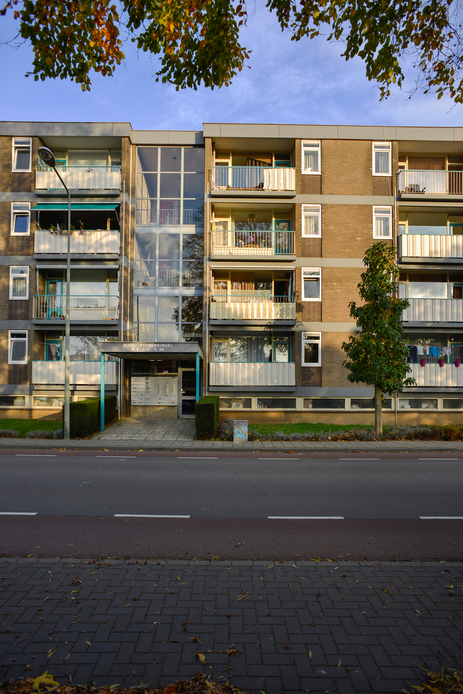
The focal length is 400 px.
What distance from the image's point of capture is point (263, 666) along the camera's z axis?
277 cm

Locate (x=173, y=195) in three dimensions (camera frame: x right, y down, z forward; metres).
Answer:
(-2.94, -7.62, 20.17)

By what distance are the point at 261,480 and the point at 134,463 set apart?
3582 mm

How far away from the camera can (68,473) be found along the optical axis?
348 inches

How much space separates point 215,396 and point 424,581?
1344cm

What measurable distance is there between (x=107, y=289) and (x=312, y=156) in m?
11.9

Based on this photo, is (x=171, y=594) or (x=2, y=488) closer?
(x=171, y=594)

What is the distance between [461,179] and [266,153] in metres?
9.81

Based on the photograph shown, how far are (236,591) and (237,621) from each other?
0.51 metres

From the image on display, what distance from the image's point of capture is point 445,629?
10.5ft

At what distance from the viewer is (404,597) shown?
144 inches

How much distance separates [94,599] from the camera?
11.8 feet

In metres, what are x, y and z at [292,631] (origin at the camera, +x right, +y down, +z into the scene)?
(0.48, 2.24, 3.15)

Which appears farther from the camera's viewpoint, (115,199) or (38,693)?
(115,199)

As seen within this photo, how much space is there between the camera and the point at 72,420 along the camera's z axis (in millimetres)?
13930

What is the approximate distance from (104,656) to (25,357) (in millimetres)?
18530

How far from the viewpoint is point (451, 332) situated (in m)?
19.7

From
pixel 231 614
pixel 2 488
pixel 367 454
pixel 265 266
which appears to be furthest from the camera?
pixel 265 266

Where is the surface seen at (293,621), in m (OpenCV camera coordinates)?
(0.50, 2.25, 3.28)

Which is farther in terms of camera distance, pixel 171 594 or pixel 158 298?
pixel 158 298

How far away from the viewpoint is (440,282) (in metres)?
20.0

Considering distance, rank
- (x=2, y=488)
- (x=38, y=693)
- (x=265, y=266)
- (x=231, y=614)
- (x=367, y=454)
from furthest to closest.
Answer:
(x=265, y=266)
(x=367, y=454)
(x=2, y=488)
(x=231, y=614)
(x=38, y=693)

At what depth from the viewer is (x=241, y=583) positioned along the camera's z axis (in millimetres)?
3947
